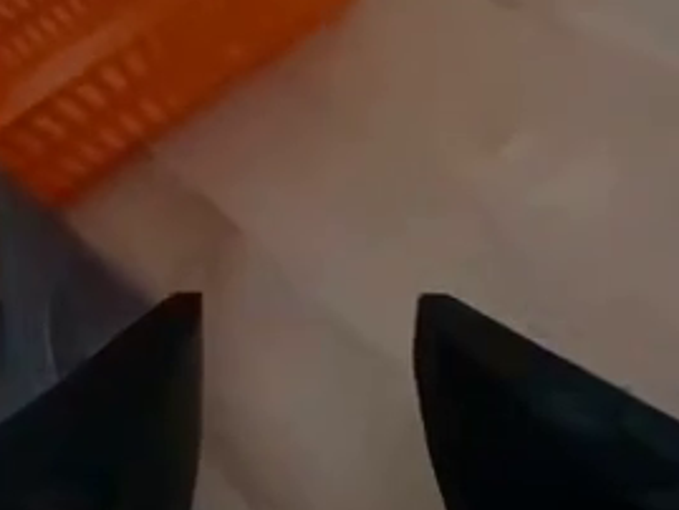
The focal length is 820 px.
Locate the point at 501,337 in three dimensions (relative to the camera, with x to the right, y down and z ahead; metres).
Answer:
(0.018, 0.009, 0.094)

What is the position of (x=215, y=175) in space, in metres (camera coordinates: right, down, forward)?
(-0.035, -0.022, 0.226)

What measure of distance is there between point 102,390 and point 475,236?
14.3 centimetres

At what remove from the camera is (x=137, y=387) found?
0.246 ft

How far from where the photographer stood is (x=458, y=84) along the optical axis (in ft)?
0.71

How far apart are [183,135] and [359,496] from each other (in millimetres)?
110

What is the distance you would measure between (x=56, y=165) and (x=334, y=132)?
0.08 metres

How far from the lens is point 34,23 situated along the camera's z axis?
0.26 m

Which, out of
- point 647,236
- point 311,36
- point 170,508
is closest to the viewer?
point 170,508

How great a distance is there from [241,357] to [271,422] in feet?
0.06

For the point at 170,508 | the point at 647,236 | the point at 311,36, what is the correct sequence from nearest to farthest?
the point at 170,508
the point at 647,236
the point at 311,36

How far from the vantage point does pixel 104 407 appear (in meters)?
0.07

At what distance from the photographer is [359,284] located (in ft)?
0.68

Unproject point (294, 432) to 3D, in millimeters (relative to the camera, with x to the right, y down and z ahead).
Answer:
(-12, 43, 202)

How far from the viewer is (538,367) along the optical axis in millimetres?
85

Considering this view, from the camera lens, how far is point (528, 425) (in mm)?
78

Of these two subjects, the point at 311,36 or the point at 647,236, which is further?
the point at 311,36

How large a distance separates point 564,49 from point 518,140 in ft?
0.09

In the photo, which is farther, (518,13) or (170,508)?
(518,13)

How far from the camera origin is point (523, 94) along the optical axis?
8.35 inches

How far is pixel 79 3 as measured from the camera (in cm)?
25.5

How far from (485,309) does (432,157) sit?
0.136ft
